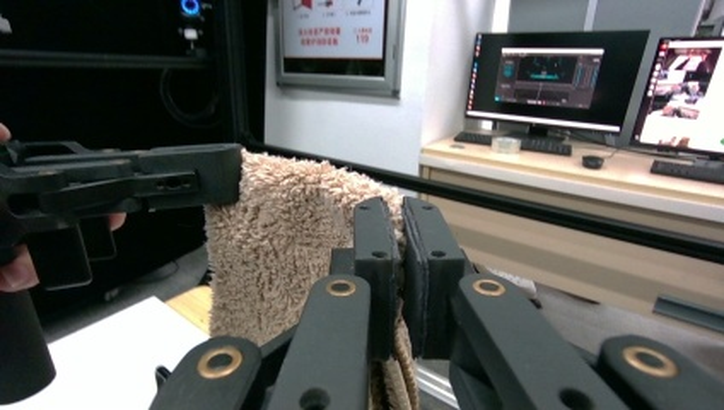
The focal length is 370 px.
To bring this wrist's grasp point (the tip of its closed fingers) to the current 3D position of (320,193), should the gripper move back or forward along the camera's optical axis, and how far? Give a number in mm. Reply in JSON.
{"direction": "forward", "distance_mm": 33}

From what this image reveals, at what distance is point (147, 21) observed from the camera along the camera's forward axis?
1.272 meters

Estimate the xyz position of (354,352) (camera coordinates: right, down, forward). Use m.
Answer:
(-0.001, 0.021, 0.054)

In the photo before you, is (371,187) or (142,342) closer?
(371,187)

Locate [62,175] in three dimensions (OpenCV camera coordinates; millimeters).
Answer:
(-108, -11, 133)

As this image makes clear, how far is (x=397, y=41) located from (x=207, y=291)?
1.031 m

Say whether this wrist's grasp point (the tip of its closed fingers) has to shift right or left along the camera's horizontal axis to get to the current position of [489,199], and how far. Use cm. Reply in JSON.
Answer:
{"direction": "right", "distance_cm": 32.6}

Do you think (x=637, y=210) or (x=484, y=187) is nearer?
(x=637, y=210)

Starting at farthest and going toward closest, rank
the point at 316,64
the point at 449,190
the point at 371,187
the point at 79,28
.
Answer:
the point at 316,64, the point at 79,28, the point at 449,190, the point at 371,187

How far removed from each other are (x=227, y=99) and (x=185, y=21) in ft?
0.985

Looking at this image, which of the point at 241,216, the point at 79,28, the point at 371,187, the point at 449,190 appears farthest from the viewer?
the point at 79,28

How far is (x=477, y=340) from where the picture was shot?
6.2 centimetres

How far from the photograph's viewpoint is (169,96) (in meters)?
1.395

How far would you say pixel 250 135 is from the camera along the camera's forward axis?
5.000 feet

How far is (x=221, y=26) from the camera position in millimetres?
1341

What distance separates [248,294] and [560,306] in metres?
1.873

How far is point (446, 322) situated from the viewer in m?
0.080

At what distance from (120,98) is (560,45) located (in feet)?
5.278

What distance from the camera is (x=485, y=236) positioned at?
4.555 feet

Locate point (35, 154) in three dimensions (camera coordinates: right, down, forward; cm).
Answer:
(-15.1, -2.3, 17.0)

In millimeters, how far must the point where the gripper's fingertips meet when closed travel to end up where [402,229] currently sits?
15

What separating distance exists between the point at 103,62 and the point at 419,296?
1.407 metres

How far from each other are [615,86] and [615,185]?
493 millimetres

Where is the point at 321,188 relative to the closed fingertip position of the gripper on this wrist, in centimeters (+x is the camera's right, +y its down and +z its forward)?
(-2.4, -1.3, 3.2)

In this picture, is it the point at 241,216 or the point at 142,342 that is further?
the point at 142,342

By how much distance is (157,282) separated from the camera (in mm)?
1761

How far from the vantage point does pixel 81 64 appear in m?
1.094
